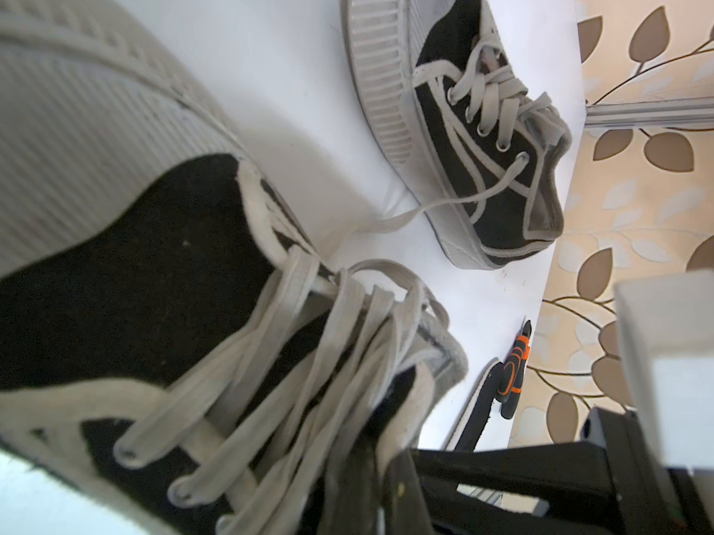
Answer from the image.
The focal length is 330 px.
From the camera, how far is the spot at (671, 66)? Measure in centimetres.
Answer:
approx. 53.7 centimetres
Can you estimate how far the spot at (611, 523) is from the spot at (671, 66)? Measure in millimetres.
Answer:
approx. 761 millimetres
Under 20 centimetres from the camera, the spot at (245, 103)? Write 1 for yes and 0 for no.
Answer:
1
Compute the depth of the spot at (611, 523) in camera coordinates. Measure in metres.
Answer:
approx. 0.100 metres
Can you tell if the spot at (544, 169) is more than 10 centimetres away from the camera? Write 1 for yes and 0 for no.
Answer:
1
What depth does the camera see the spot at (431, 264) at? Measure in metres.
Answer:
approx. 0.275 metres
